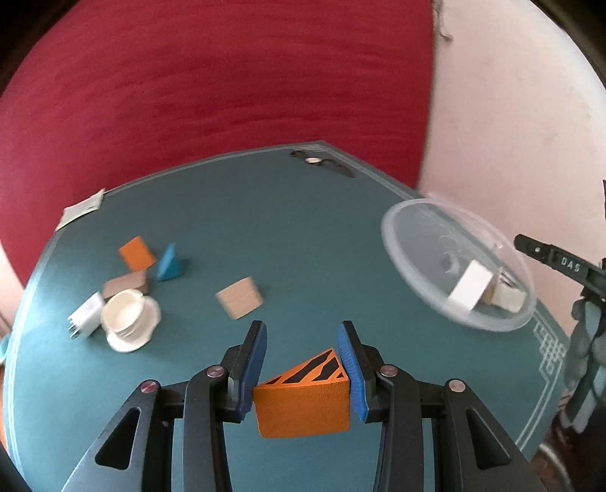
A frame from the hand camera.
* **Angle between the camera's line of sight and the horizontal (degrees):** 40°
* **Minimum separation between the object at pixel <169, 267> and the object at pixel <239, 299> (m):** 0.067 meters
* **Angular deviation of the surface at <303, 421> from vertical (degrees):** 43°
